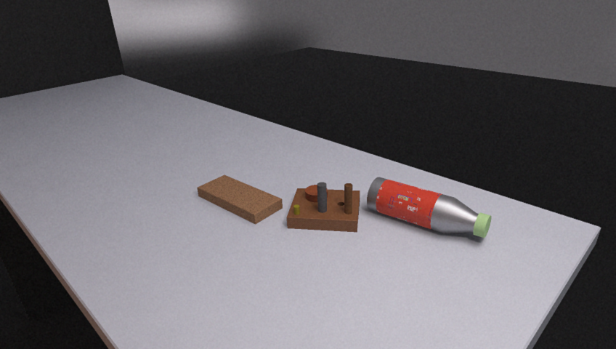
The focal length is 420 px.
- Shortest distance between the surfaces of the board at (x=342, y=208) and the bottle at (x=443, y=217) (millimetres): 12
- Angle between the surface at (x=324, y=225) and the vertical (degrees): 0
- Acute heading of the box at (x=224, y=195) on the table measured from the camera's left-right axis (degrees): 41
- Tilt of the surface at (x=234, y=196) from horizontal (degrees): 0
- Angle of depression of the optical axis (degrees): 26
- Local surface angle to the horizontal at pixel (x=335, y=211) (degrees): 0
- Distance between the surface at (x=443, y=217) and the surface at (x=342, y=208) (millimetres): 139
